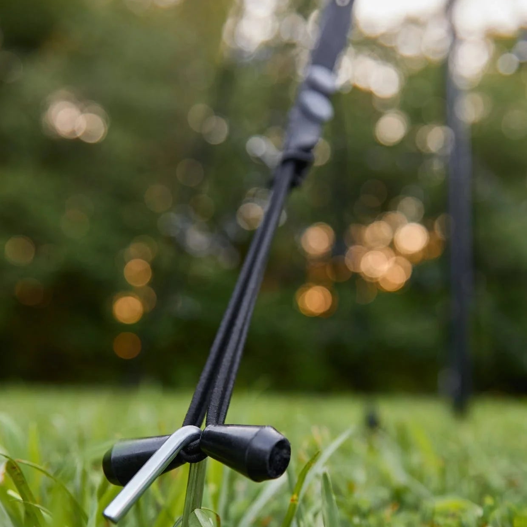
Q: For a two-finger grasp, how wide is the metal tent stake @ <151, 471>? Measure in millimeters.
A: 7 millimeters
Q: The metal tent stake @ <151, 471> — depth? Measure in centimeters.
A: 23.7 centimeters
